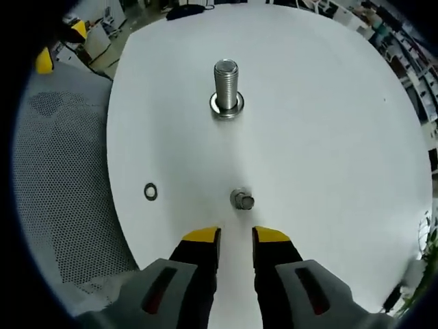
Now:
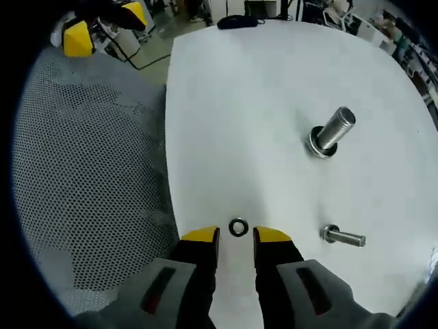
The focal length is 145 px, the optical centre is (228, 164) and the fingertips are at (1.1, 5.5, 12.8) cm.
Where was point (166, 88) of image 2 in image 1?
[113, 84]
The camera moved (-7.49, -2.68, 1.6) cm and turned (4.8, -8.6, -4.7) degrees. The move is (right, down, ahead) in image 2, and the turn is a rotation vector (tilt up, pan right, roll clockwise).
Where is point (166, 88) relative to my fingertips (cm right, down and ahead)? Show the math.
Match in image 1: (113, 84)
Lens distortion: too large to triangulate
Depth ≈ 21.8 cm
Right of the camera ≈ -11.2 cm
Down from the camera ≈ -13.6 cm
Offset = (right, down, depth) − fingertips = (-11.2, -13.6, 21.8) − (1.1, 5.5, 12.8) = (-12.3, -19.1, 9.0) cm
Would the fingertips close on that exact spot? no
